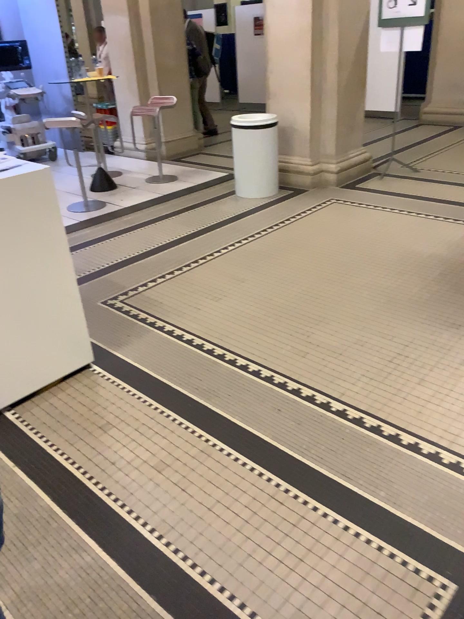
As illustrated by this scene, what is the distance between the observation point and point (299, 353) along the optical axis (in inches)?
103

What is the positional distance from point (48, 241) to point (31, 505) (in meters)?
1.07

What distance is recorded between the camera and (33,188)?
211 centimetres

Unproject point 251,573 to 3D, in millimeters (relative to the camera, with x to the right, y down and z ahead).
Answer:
(55, 799, 1552)

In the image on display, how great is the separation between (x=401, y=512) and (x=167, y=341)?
1.51m

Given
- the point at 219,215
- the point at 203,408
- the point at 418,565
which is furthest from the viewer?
the point at 219,215

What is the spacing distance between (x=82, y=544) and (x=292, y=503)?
712 mm

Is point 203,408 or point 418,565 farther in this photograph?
point 203,408

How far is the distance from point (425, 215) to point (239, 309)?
2.22 meters

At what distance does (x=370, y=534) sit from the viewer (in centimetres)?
165

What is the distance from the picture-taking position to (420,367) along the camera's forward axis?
2438 mm

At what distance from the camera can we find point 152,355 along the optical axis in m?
2.68

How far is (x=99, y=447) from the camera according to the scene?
2090 mm

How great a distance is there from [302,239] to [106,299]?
1.62 m

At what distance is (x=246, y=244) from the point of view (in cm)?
402

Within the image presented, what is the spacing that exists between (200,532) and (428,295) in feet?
6.70

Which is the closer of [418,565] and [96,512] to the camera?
[418,565]

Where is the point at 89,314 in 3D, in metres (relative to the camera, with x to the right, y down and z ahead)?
(-0.87, 0.04, 3.12)

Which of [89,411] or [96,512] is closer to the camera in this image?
[96,512]

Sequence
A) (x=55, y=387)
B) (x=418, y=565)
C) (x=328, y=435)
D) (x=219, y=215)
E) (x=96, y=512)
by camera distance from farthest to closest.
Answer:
(x=219, y=215) → (x=55, y=387) → (x=328, y=435) → (x=96, y=512) → (x=418, y=565)

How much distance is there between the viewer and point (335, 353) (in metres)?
2.60

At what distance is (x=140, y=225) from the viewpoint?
4594 millimetres

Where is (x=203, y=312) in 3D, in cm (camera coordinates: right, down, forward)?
(-18, 3, 306)
